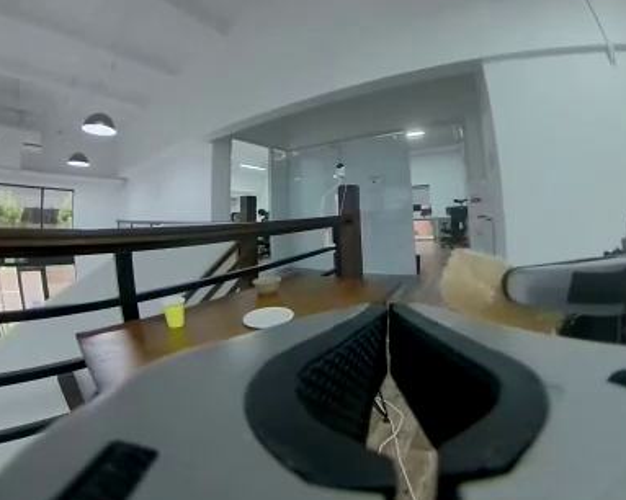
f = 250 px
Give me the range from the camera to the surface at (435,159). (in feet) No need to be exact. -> 11 ft.
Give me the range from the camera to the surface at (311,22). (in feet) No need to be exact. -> 6 ft.
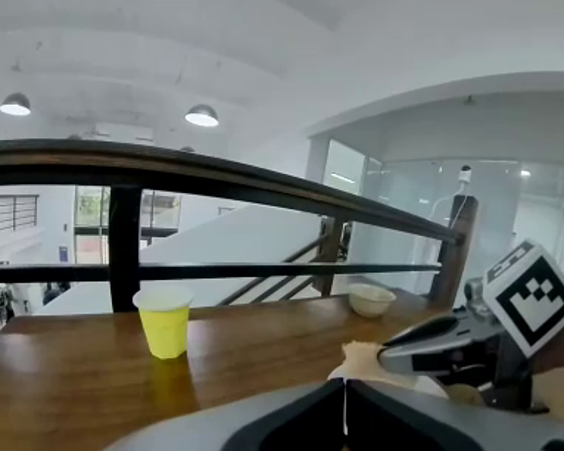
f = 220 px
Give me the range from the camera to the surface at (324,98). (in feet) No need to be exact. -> 9 ft.
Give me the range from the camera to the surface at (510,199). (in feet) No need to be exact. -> 7 ft.
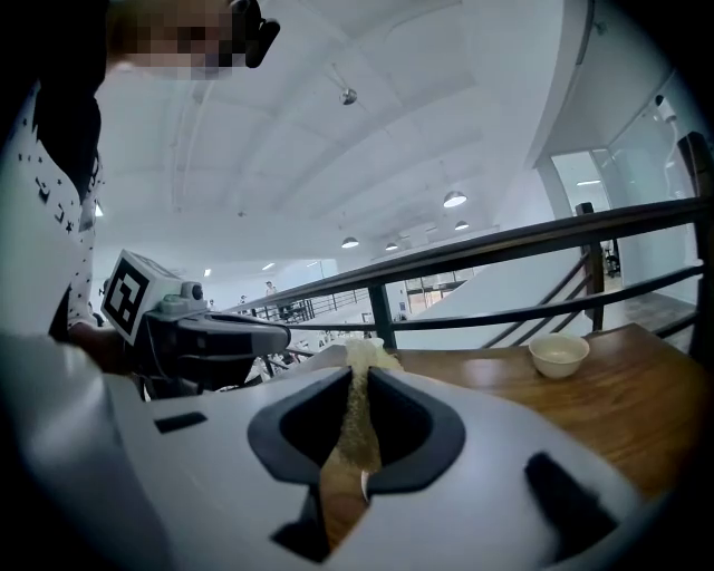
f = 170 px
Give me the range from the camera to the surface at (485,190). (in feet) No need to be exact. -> 12 ft.
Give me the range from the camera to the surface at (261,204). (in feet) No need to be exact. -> 12 ft.
